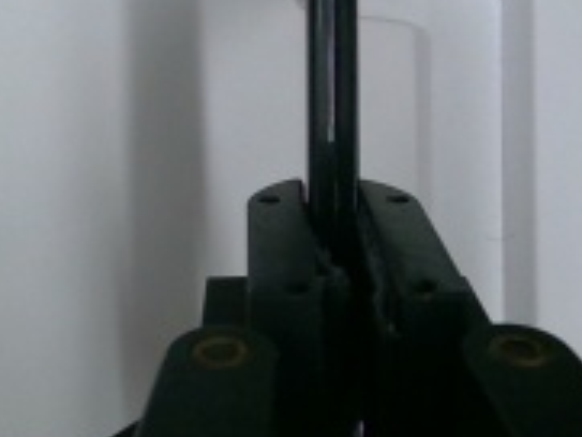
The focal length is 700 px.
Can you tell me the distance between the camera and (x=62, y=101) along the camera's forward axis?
7.68 inches

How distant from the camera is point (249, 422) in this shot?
6.2 centimetres

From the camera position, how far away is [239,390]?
0.218ft

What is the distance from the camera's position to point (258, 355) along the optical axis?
7.2cm

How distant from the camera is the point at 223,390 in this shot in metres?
0.066
